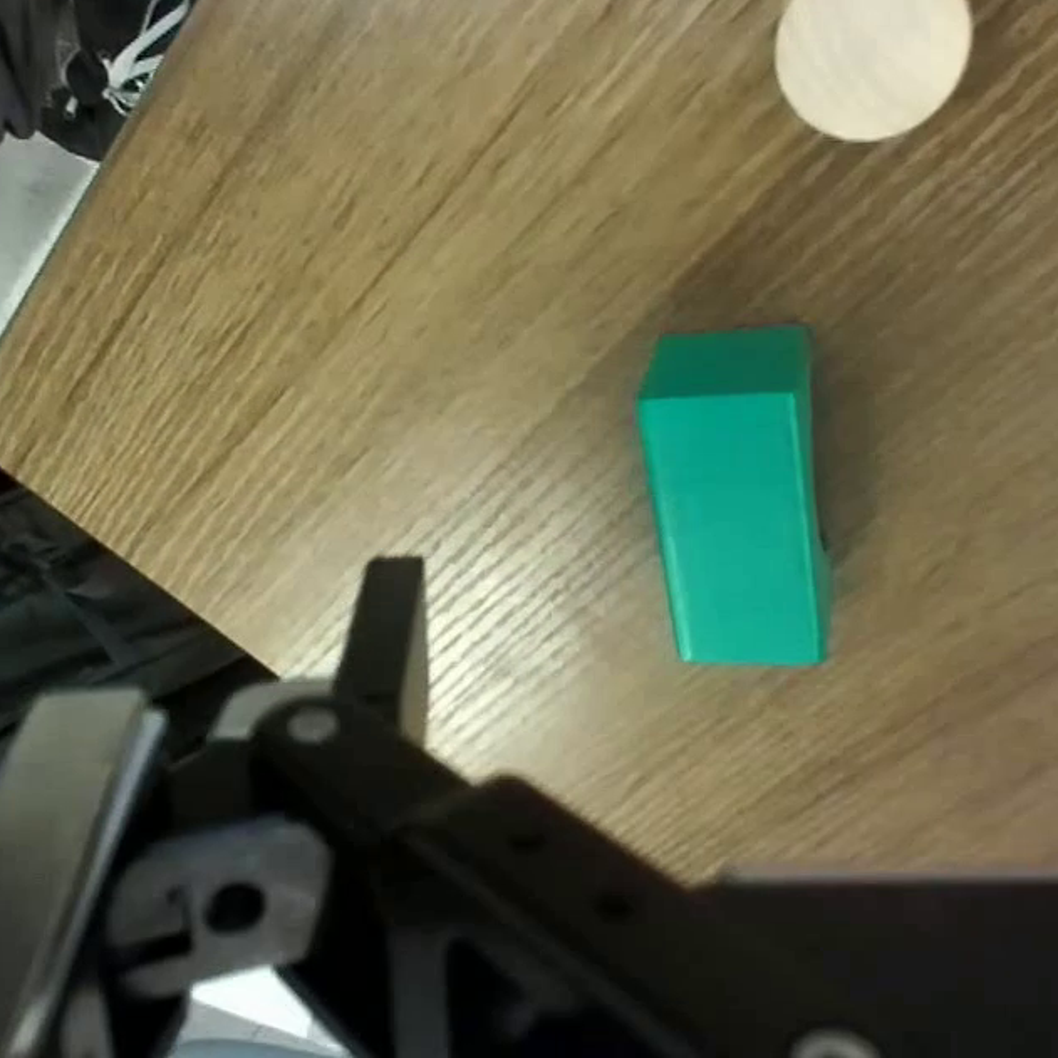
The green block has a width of 2.9 cm.
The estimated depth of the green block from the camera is 21.3 cm.
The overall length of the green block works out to 6.4 cm.
